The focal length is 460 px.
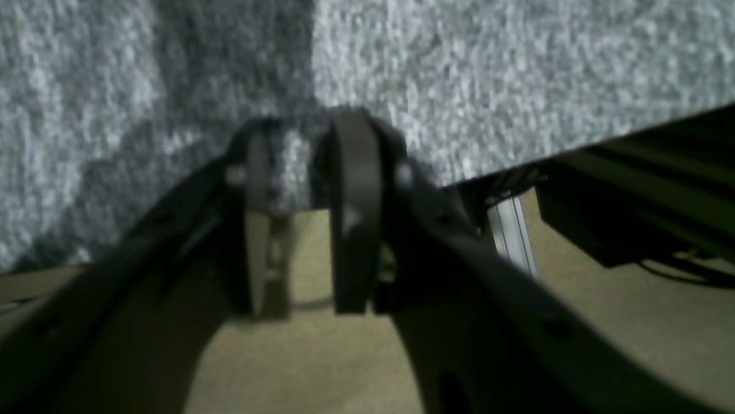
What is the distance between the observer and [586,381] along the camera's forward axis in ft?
0.183

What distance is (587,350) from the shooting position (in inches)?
2.39

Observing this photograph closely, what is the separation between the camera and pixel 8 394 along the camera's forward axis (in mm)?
47

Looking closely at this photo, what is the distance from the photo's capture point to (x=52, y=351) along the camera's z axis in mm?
52
